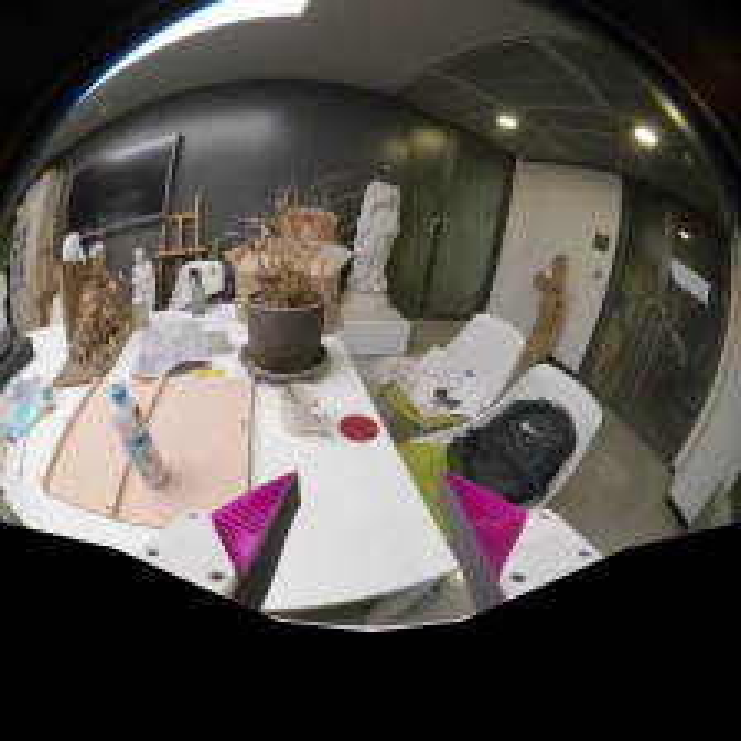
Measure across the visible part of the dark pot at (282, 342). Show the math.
Actual size ≈ 19.7 cm
Edge pixels: (249, 332), (322, 332)
Apparent size = 322 - 249 = 73 px
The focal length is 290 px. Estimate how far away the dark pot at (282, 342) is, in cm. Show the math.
Distance from the camera = focal length × actual size / apparent size = 290 × 19.7 / 73 = 78.3 cm
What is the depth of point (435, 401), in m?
1.22
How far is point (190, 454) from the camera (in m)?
0.48
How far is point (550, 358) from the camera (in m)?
3.21
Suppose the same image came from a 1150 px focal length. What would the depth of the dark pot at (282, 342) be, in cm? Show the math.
Distance from the camera = focal length × actual size / apparent size = 1150 × 19.7 / 73 = 310.3 cm
